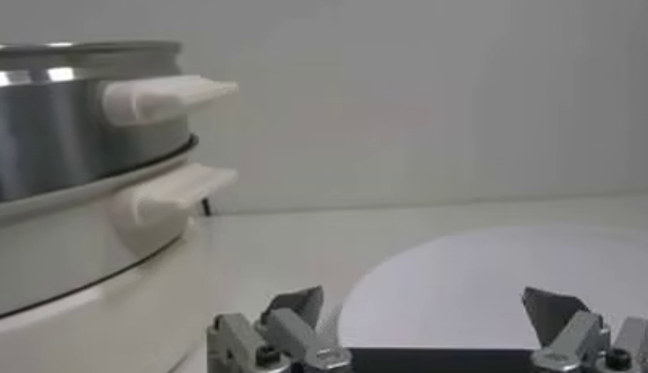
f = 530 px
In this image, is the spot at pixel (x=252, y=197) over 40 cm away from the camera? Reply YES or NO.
YES

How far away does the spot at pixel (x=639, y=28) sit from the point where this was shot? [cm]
approx. 57.3 cm

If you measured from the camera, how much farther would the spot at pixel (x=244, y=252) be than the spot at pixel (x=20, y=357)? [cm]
approx. 30.2 cm

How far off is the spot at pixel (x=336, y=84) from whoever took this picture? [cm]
approx. 66.1 cm

